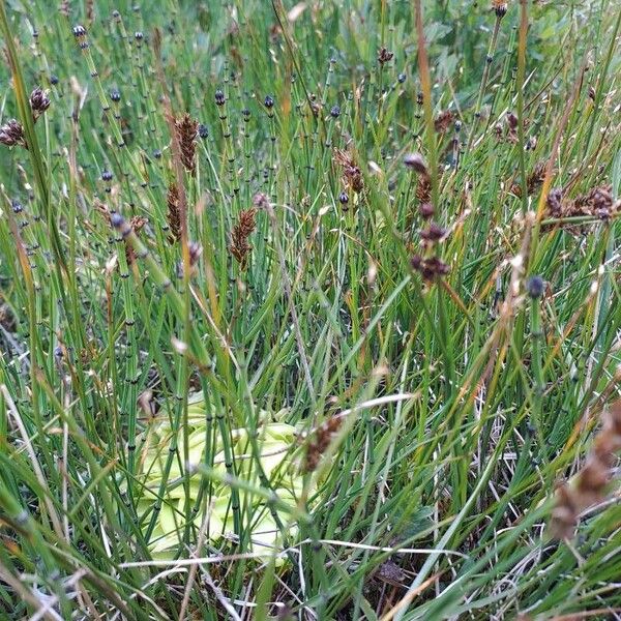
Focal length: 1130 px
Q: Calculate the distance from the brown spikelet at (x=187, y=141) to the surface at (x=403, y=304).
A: approximately 14.2 cm
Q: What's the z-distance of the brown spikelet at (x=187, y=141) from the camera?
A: approximately 41.9 cm
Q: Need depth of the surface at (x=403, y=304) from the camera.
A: approximately 51.4 cm
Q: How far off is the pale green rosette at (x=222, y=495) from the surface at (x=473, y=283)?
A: approximately 15.5 cm
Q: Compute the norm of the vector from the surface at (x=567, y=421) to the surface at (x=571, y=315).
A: approximately 8.0 cm
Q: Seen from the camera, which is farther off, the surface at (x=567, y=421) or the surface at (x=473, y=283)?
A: the surface at (x=473, y=283)
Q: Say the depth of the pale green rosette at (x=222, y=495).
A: approximately 46.4 cm
